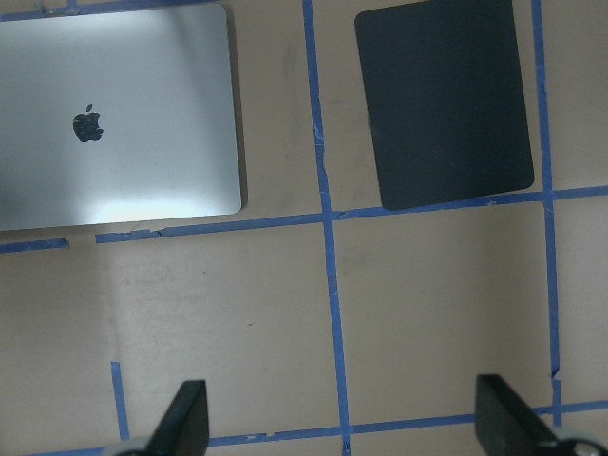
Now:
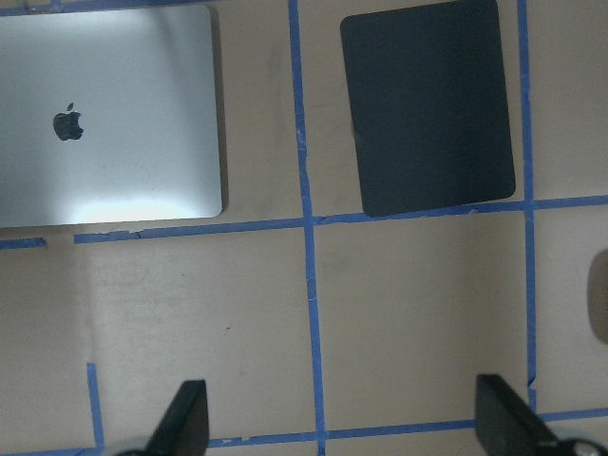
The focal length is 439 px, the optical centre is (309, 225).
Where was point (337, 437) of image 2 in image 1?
[362, 431]
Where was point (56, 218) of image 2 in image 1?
[78, 218]
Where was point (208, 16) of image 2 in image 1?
[224, 15]
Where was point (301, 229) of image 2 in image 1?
[320, 224]
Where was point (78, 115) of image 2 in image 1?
[97, 116]
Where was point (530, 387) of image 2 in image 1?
[554, 377]
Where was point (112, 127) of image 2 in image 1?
[132, 128]
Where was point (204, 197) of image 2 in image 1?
[224, 194]
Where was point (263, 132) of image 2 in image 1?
[281, 129]
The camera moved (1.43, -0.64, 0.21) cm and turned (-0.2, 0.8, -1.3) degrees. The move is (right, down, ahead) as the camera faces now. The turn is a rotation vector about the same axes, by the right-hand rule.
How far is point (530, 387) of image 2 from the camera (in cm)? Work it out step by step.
Match in image 1: (554, 377)
Lens distortion: small
Without the rotation = (554, 377) rotated by (0.2, -0.8, 1.3) degrees = (542, 380)
Parallax in x = 542 − 530 = 12 px
Pixels from centre = 542 − 309 = 233 px
Depth = (focal length × move right − pixels from centre × move ahead) / parallax = (439 × 1.43 − 233 × 0.21) / 12 = (627.77 − 48.93) / 12 = 578.84 / 12 = 48.2 cm
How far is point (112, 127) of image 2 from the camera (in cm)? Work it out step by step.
Match in image 1: (132, 128)
Lens distortion: small
Without the rotation = (132, 128) rotated by (0.2, -0.8, 1.3) degrees = (127, 122)
Parallax in x = 127 − 112 = 15 px
Pixels from centre = 127 − 309 = -182 px
Depth = (focal length × move right − pixels from centre × move ahead) / parallax = (439 × 1.43 − (-182) × 0.21) / 15 = (627.77 − (-38.22)) / 15 = 665.99 / 15 = 44.4 cm
